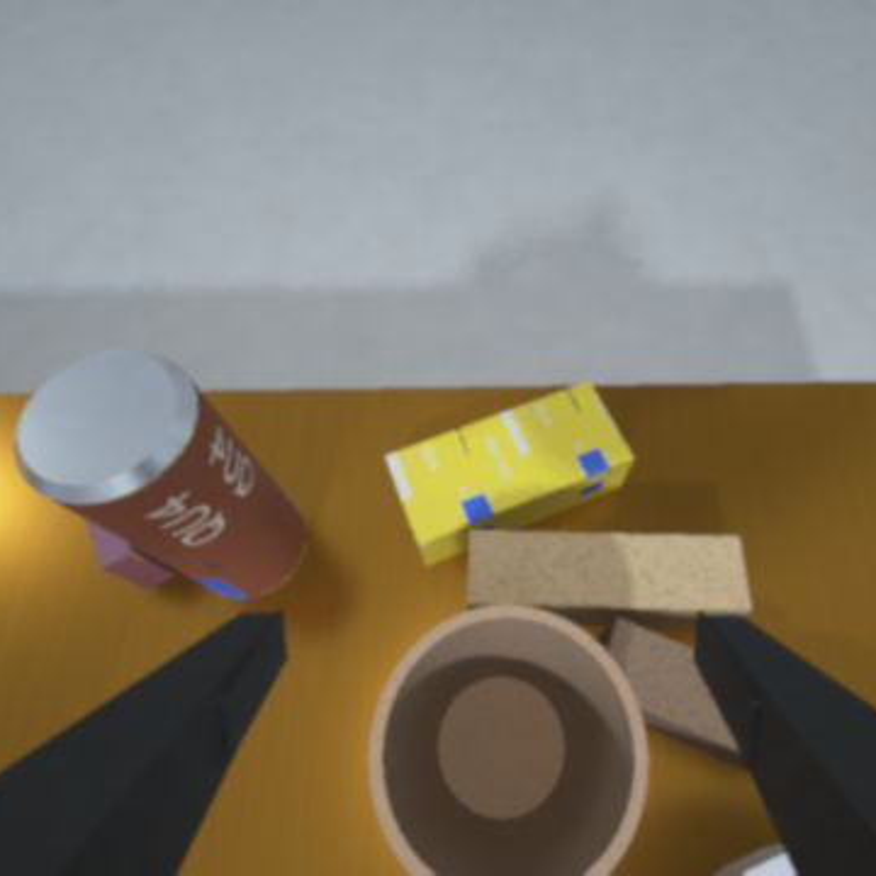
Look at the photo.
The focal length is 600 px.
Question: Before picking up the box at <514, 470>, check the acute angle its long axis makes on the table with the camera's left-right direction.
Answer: ~21 deg

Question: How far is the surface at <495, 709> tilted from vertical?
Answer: ~90 deg

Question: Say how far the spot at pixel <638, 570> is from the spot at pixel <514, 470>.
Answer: ~0.07 m

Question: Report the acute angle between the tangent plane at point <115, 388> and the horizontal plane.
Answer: ~0 deg

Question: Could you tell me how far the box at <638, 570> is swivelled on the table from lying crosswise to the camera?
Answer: ~3 deg

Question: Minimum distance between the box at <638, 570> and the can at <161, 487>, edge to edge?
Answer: ~0.08 m

